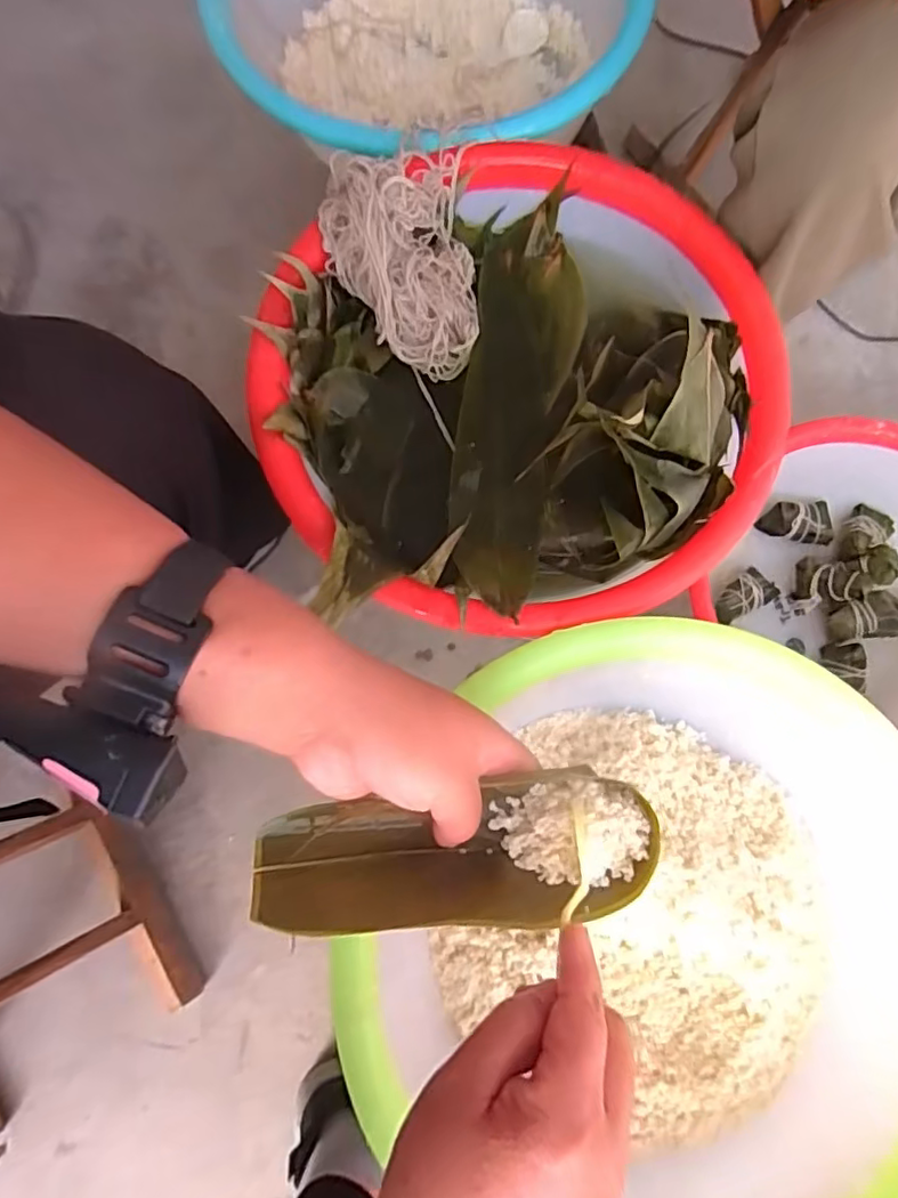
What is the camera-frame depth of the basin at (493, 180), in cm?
45.6
